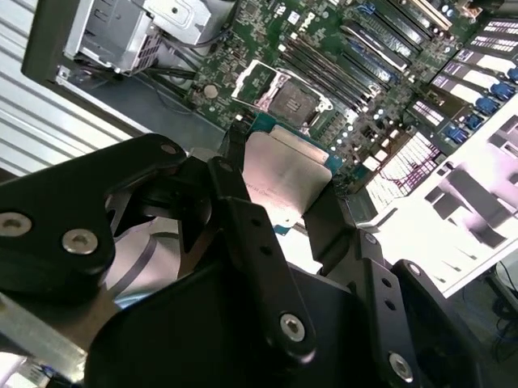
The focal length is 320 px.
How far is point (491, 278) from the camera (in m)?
1.295
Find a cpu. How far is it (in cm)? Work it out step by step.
Location: (280, 166)
Edges: (245, 147), (315, 200)
Span in pixels = √((315 − 245)² + (200 − 147)²) = 88 px
Real span ≈ 4.2 cm
Depth = focal length × real span / span in pixels = 320 × 4.2 / 88 = 15.3 cm
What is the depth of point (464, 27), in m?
0.422
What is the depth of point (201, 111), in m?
0.497
